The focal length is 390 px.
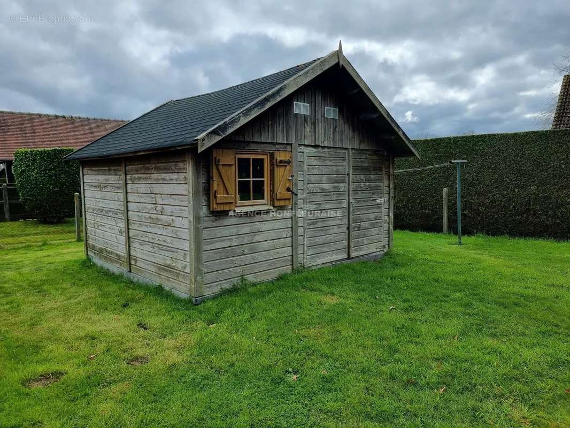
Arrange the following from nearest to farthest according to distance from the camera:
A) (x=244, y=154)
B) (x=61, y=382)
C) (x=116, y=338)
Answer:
(x=61, y=382) < (x=116, y=338) < (x=244, y=154)

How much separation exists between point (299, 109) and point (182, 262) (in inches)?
141

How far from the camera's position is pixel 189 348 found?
15.4 feet

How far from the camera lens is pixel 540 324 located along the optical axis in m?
5.29

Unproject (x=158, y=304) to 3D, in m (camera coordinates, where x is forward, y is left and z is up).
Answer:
(6.23, 2.04, -1.45)

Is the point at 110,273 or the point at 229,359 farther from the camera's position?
the point at 110,273

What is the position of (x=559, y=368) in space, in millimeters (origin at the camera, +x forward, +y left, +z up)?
(4129, -2920, -1646)

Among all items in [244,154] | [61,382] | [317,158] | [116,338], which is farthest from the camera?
[317,158]

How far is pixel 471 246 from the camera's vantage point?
11016 mm

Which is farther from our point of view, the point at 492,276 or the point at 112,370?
the point at 492,276

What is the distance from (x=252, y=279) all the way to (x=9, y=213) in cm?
1494

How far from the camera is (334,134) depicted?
27.0 feet

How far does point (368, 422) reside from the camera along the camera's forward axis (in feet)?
10.8

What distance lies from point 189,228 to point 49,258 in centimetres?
617

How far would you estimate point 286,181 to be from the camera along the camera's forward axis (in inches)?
286

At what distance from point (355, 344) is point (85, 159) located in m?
7.34

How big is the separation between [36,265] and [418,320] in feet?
28.5

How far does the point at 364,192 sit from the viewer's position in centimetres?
910

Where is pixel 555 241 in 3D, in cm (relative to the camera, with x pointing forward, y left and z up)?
(1148, -799, -80)

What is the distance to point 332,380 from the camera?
396 cm

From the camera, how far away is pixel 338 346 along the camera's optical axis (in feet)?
15.3

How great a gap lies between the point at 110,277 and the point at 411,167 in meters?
11.2

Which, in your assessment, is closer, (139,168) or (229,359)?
(229,359)
